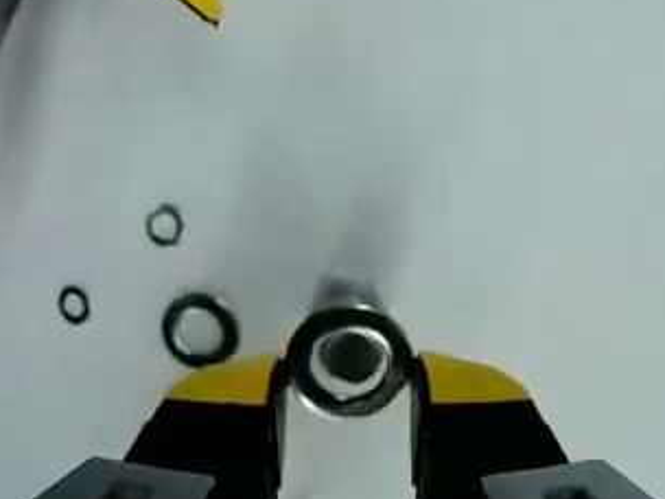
The distance separating the surface at (296, 340) and the surface at (7, 77) is roughly 0.21 metres.
The surface at (7, 77) is at a depth of 0.20 metres.
From the lens, the surface at (598, 110) is about 0.19 metres away.
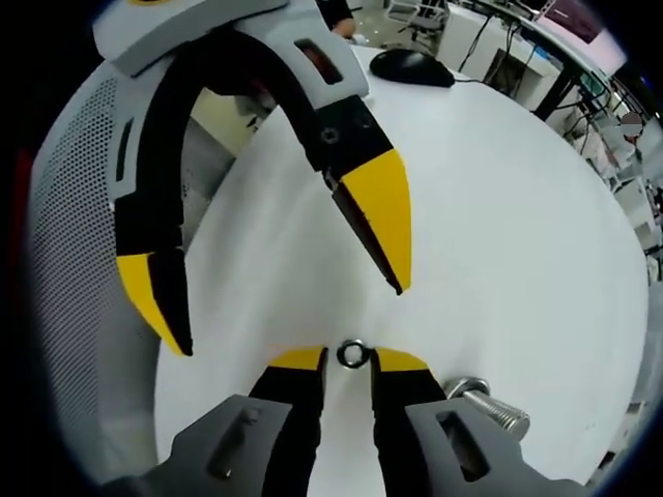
The distance separating the surface at (447, 335) and the surface at (253, 315) is roughly 0.13 metres.
The surface at (237, 216) is at a depth of 0.15 metres.
From the lens, the surface at (514, 244) is about 0.15 metres away.
